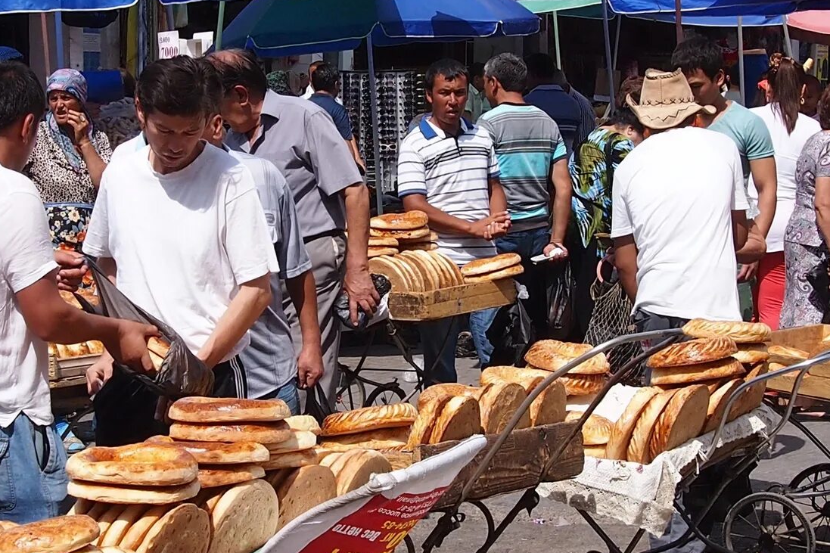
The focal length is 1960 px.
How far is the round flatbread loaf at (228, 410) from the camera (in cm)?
495.3
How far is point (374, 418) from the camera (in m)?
5.68
